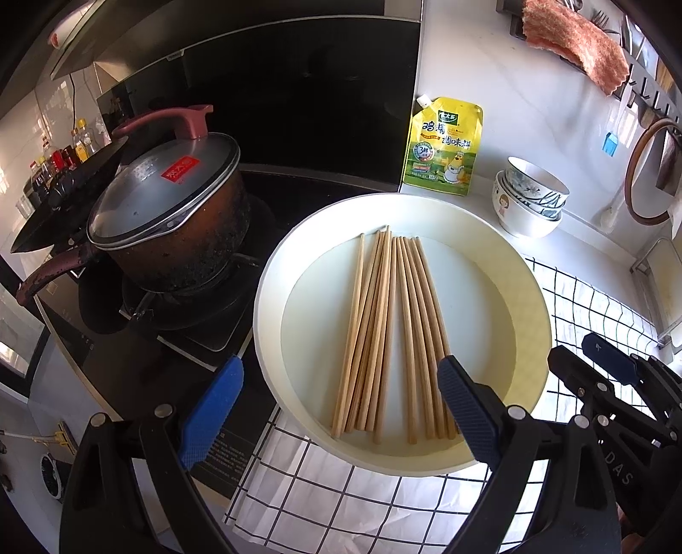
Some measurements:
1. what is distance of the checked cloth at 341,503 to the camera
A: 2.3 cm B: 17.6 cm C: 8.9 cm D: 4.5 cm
B: 17.6 cm
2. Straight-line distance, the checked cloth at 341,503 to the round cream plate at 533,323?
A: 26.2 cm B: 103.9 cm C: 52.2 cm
A: 26.2 cm
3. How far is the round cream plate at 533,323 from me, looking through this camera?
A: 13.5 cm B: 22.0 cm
B: 22.0 cm
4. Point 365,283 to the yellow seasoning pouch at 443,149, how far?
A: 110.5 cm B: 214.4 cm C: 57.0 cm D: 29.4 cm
D: 29.4 cm
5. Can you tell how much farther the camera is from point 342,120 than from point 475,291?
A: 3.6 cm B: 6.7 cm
B: 6.7 cm
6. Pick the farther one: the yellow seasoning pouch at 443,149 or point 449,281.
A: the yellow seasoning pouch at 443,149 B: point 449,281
A: the yellow seasoning pouch at 443,149
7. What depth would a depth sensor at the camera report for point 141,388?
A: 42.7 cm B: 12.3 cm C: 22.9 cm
C: 22.9 cm
